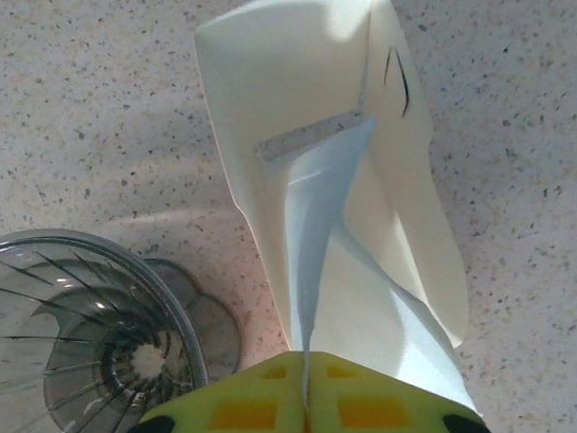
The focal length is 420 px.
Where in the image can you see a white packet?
[331, 173]

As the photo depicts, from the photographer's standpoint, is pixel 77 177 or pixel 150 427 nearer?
pixel 150 427

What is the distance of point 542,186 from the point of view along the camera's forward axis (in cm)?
19.8

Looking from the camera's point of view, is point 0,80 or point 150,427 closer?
point 150,427

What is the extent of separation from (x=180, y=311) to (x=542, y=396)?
16.8 cm

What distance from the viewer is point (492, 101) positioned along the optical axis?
20.7 cm

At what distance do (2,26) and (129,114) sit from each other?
3.76 inches

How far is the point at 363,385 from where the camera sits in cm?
7.2

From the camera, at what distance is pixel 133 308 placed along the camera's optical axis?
0.168 meters

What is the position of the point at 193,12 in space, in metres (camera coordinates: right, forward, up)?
(-0.053, 0.230, 0.113)

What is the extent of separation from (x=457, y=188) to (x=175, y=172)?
143 millimetres

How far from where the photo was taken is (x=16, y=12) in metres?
0.239

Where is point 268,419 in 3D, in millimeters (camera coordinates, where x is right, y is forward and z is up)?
(-3, 68, -34)

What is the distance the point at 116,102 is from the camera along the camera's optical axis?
0.738 feet

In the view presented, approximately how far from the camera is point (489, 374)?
186mm

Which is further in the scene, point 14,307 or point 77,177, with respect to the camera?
point 77,177

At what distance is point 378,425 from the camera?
2.77 inches

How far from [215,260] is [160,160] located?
6.1 centimetres
